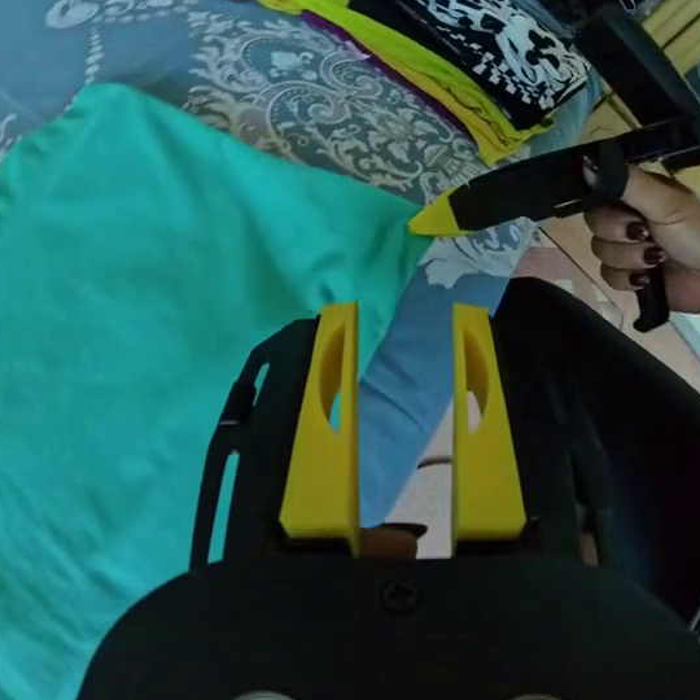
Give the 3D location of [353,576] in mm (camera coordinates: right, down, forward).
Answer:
(0, 37, 53)

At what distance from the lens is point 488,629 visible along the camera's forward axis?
0.043m

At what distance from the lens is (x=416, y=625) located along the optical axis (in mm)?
46

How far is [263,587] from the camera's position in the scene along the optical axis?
2.06 inches

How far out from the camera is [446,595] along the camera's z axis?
0.159 feet

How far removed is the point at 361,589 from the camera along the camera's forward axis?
0.051 meters

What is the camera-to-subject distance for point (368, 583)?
0.169 ft

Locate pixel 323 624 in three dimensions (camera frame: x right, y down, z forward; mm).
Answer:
(-5, 42, 47)

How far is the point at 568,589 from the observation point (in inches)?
1.77

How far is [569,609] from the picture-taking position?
42 mm

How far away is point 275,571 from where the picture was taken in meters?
0.055
